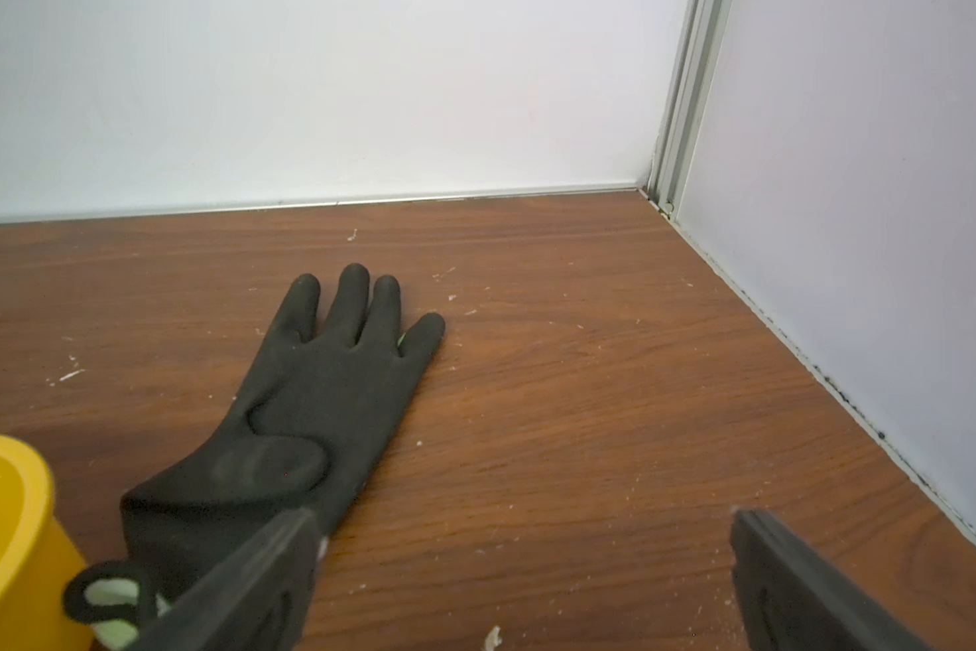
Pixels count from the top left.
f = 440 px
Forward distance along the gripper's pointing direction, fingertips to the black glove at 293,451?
~8.9 cm

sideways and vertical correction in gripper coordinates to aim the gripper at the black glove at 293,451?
left 10.5 cm / down 6.9 cm

